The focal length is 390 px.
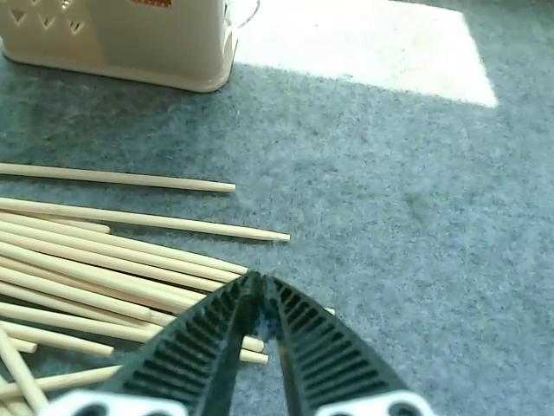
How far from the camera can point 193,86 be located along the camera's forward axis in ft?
0.818

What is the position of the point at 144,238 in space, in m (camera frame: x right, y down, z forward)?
(-0.075, 0.016, 0.205)

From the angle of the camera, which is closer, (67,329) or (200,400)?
(200,400)

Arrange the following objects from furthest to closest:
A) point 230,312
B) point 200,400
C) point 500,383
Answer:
point 500,383, point 230,312, point 200,400

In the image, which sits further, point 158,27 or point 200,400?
point 158,27

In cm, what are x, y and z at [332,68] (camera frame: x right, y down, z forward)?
(3.3, -10.0, 28.0)

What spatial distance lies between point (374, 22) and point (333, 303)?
22.8cm

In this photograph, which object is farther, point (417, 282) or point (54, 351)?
point (417, 282)

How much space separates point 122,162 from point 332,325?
0.170 meters

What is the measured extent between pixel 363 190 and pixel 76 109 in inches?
7.03

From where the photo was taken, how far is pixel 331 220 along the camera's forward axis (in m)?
0.225

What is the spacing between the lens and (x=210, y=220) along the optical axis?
21.4cm

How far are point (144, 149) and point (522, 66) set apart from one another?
0.967 feet

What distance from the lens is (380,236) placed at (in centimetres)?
22.5

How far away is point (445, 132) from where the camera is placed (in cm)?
26.8

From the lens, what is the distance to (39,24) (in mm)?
218

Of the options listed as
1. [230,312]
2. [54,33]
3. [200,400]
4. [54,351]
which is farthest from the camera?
[54,33]

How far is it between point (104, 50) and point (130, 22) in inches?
1.21

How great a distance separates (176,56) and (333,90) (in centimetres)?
10.6

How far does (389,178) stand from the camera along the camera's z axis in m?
0.244

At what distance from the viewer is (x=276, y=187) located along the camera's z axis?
230mm

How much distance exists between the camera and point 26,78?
23.9cm

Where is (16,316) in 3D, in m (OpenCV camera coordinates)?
(-0.120, 0.048, 0.173)
